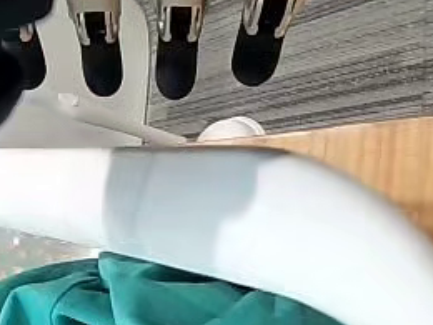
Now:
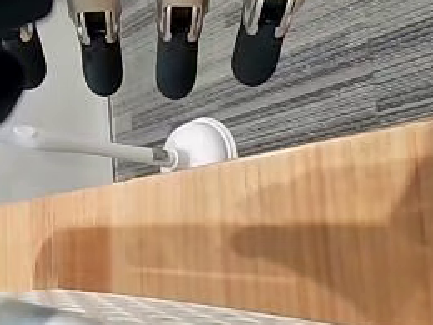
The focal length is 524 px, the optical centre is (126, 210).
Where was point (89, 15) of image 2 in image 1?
on the gripper
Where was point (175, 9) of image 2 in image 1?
on the gripper
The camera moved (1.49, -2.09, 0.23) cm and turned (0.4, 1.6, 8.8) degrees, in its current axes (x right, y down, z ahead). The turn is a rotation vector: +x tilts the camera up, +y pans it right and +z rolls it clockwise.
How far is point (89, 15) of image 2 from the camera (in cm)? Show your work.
Match in image 1: it moves with the camera, so can't triangulate
Depth ≈ 15.9 cm
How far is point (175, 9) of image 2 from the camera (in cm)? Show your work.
Match in image 1: it moves with the camera, so can't triangulate
Depth ≈ 16.9 cm
